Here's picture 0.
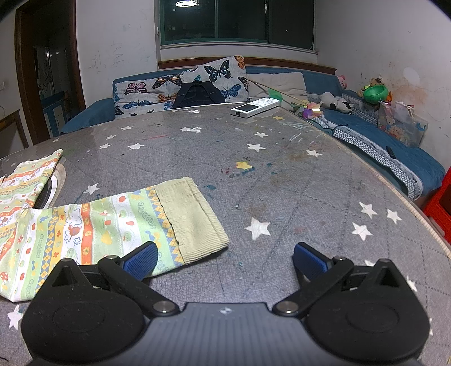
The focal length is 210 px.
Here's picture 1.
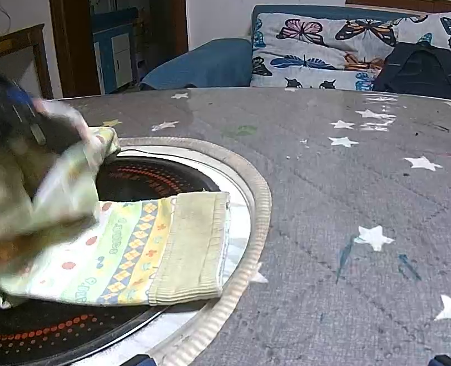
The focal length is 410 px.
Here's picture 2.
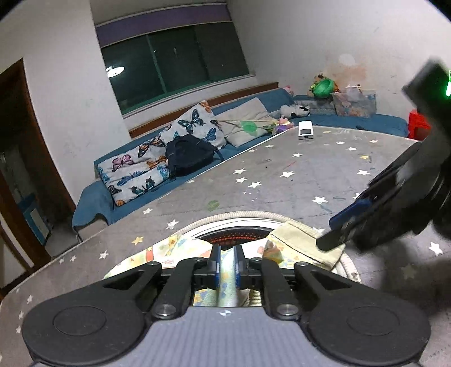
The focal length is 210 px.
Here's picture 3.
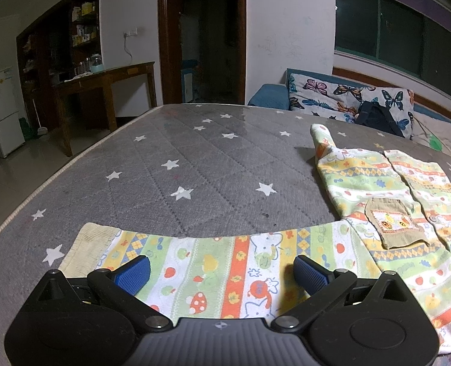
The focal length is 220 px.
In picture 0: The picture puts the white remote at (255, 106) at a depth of 47 centimetres.
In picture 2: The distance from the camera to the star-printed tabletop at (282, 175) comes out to 43 centimetres.
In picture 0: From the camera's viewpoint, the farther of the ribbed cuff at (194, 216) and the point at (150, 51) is the point at (150, 51).
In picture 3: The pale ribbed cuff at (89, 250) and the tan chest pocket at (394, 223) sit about 29 centimetres from each other.
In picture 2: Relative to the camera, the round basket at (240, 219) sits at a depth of 34 centimetres.
